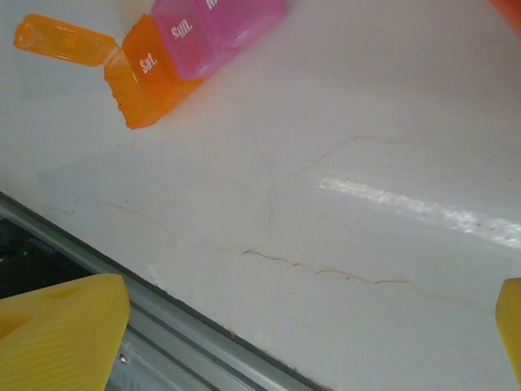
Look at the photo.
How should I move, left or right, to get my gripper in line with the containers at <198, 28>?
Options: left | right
left
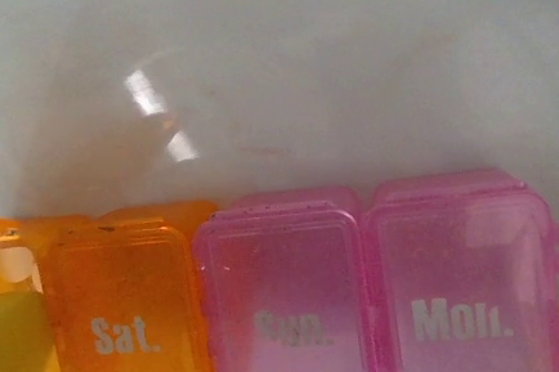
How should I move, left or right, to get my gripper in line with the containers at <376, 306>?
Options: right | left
right
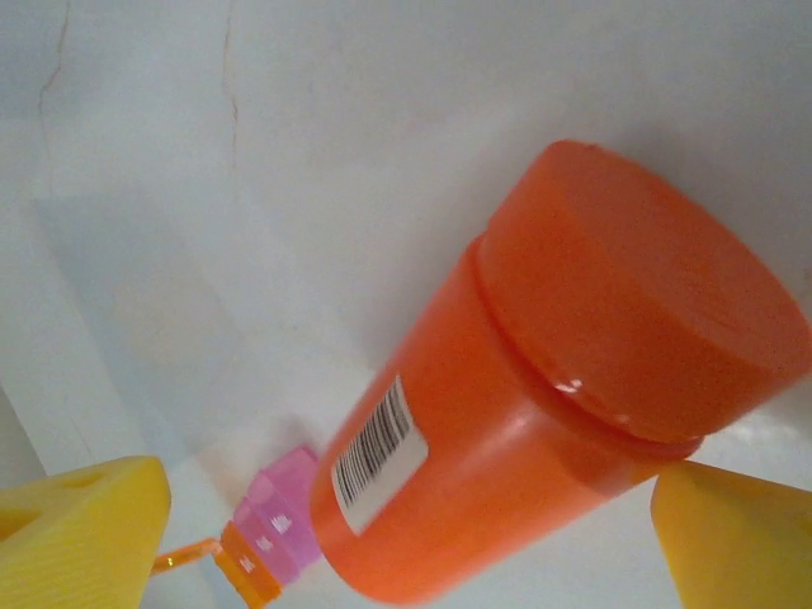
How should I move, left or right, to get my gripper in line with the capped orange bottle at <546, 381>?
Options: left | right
right
